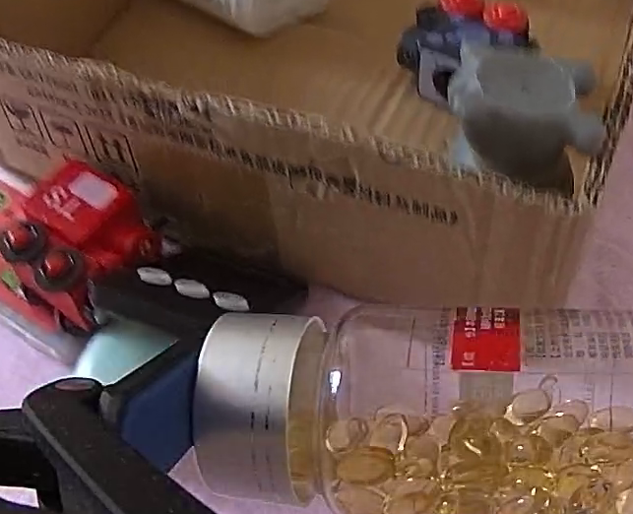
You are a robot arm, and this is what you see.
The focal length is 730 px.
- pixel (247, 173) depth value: 23 centimetres
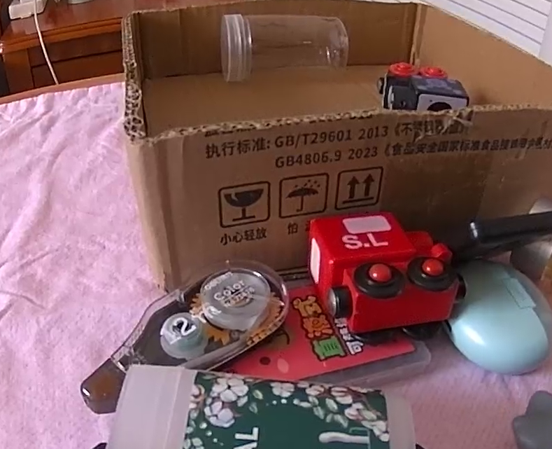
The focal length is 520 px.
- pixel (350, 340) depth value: 19 centimetres
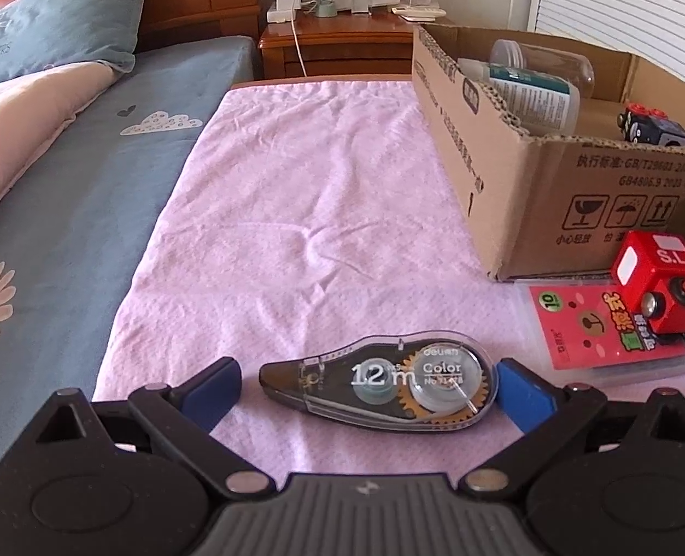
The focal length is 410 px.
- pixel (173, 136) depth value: 49 centimetres
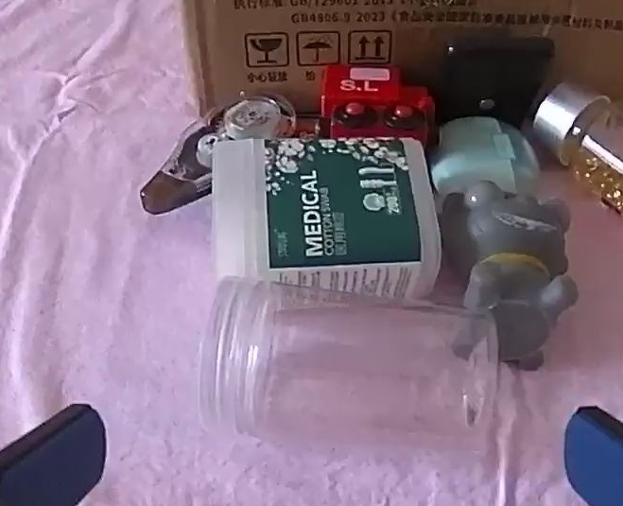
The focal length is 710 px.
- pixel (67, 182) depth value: 33 centimetres
